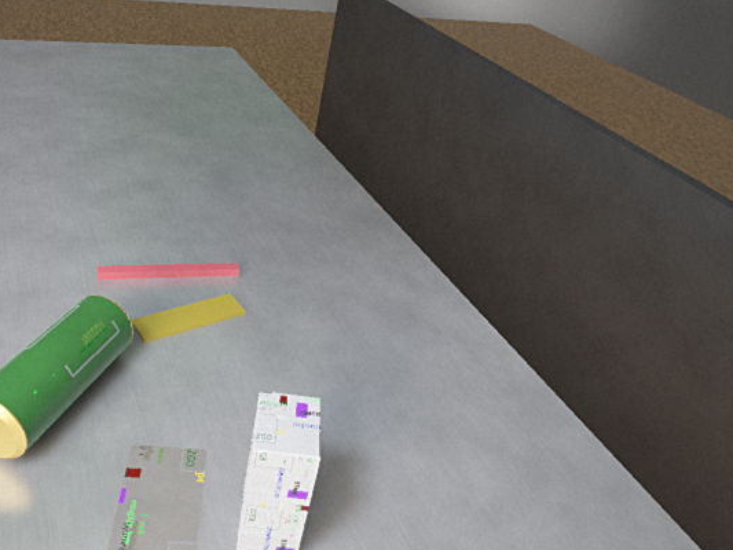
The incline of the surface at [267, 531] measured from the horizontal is 90 deg.
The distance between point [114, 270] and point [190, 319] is 4 inches.
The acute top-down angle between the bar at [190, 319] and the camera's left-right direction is 38 deg.
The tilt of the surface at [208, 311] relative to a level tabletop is 0 deg.
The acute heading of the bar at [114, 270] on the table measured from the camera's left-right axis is 19 deg.
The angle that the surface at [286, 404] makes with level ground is 0 deg.
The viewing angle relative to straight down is 56 deg.
